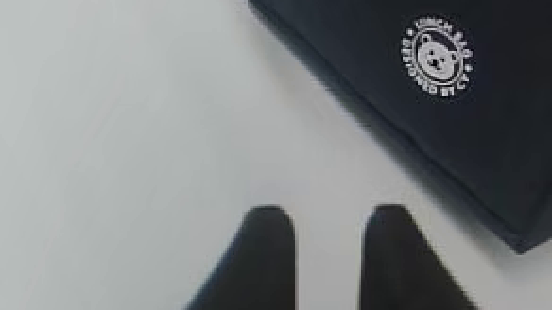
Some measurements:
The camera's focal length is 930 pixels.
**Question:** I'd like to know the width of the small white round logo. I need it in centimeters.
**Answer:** About 3.3 cm

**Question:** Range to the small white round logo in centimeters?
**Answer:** About 37.4 cm

